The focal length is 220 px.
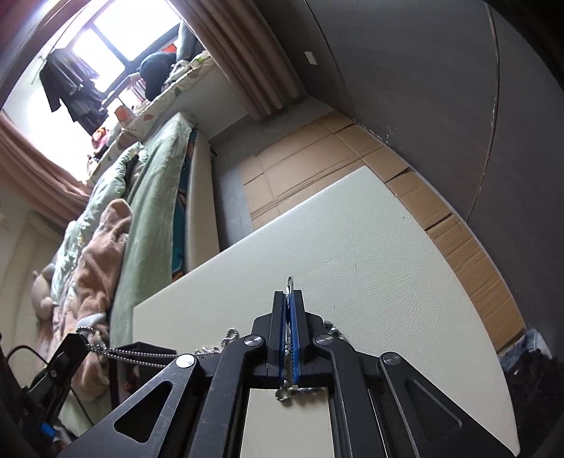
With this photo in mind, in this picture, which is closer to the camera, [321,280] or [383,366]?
[383,366]

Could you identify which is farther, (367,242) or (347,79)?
(347,79)

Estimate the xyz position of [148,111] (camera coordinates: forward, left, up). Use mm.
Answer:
(1110, 976, 934)

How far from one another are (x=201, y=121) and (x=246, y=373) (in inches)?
66.37

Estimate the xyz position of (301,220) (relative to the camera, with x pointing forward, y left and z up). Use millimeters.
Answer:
(236, -18, 24)

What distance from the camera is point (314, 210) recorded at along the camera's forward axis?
0.23 metres

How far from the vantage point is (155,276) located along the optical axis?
16.57 inches

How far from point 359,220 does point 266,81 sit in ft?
4.52

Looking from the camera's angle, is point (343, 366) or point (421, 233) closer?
point (343, 366)

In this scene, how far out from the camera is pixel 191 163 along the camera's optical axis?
3.106 ft

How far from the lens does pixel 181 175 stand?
80.8cm

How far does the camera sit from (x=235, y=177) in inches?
46.46

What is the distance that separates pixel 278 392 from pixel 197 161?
110.8 cm

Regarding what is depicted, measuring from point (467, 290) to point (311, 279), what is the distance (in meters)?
0.54

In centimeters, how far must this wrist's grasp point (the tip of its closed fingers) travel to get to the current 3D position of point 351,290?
7.2

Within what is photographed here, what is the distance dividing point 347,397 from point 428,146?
28.42 inches

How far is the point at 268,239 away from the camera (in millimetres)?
246

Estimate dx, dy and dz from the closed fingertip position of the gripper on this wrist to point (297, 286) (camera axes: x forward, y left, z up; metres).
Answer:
(0.072, -0.010, -0.005)

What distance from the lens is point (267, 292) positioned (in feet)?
0.70

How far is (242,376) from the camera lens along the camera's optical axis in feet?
0.20

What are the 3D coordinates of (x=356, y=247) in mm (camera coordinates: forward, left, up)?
(191, -65, -4)

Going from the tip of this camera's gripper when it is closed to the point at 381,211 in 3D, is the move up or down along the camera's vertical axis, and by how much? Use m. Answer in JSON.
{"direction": "up", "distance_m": 0.067}

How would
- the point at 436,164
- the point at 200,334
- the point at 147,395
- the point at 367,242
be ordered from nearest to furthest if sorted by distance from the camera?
the point at 147,395, the point at 367,242, the point at 200,334, the point at 436,164

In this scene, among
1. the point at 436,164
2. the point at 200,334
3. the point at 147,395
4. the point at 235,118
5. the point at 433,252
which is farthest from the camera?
the point at 235,118

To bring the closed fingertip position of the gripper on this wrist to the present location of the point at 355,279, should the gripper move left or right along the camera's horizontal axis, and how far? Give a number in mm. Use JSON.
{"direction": "right", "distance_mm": 59}

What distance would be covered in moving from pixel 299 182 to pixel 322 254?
77.2 centimetres

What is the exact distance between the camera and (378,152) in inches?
31.54
